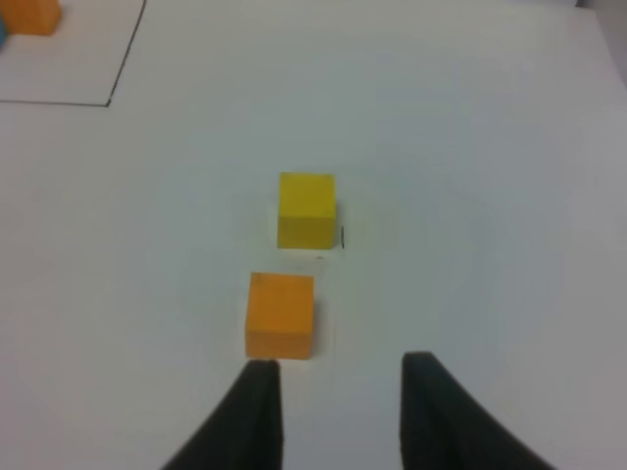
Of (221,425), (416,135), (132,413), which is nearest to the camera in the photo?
(221,425)

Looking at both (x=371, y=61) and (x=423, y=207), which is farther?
(x=371, y=61)

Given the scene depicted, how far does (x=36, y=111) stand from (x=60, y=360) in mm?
240

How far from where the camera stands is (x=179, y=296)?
16.13 inches

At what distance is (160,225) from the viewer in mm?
446

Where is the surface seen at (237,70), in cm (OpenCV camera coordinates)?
(-7.4, -15.7, 56.9)

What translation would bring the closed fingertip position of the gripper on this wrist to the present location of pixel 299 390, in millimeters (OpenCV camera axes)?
(-13, 67, 255)

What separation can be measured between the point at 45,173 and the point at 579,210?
42.9 cm

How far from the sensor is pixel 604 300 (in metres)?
0.441

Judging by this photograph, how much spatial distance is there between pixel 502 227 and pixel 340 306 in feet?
0.507

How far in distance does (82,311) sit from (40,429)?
0.079 m

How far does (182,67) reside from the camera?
1.852 ft

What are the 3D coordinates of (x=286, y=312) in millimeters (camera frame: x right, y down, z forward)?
(-18, 47, 364)

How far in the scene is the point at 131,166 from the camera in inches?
18.88

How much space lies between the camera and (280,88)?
0.560 m

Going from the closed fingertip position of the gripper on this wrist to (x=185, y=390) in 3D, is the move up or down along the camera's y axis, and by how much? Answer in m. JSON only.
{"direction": "down", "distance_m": 0.065}

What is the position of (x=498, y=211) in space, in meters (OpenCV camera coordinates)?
(0.148, -0.019, 0.487)

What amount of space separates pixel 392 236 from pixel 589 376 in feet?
0.542

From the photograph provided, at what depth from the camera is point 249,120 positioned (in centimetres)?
52.7

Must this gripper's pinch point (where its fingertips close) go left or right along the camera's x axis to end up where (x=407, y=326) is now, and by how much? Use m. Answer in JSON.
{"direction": "right", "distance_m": 0.060}

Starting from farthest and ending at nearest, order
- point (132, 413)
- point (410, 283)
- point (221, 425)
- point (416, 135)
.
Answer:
1. point (416, 135)
2. point (410, 283)
3. point (132, 413)
4. point (221, 425)

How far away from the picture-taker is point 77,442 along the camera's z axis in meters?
0.344

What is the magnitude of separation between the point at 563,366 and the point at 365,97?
29.5 cm

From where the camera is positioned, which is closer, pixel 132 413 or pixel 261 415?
pixel 261 415

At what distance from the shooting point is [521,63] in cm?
62.0

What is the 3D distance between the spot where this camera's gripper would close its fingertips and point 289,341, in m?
0.250
